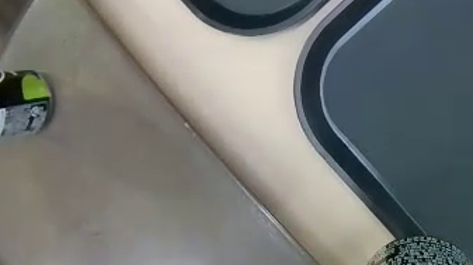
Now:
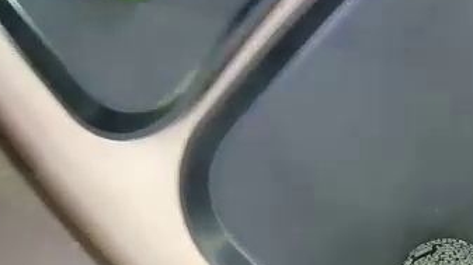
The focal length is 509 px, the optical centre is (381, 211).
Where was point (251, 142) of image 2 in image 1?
[363, 44]
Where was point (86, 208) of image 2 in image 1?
[192, 101]
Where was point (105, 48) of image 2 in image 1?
out of view
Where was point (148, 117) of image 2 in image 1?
[268, 19]
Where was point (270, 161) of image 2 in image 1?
[377, 61]
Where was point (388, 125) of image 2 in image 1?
out of view
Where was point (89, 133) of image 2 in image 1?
[206, 34]
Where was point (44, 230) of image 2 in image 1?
[142, 124]
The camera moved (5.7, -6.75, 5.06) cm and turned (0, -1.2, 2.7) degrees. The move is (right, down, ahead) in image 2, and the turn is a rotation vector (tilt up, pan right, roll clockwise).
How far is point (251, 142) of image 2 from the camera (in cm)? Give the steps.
In image 1: (363, 44)
Lens distortion: too large to triangulate
Depth ≈ 25.5 cm
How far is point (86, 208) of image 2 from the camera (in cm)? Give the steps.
In image 1: (192, 101)
Lens distortion: too large to triangulate
Depth ≈ 28.1 cm
